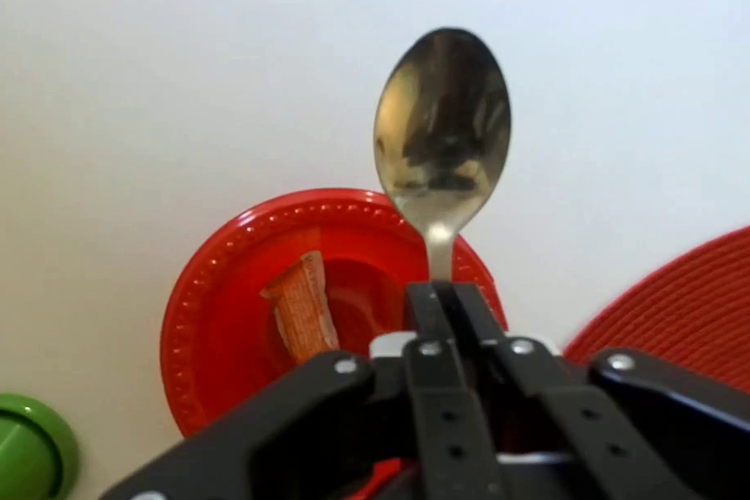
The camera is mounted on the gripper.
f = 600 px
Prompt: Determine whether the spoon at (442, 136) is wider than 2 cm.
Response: Yes.

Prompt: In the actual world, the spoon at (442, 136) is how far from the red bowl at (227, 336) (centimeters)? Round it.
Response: Roughly 15 cm.

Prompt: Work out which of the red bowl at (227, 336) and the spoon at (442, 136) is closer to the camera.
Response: It looks like the spoon is nearer.

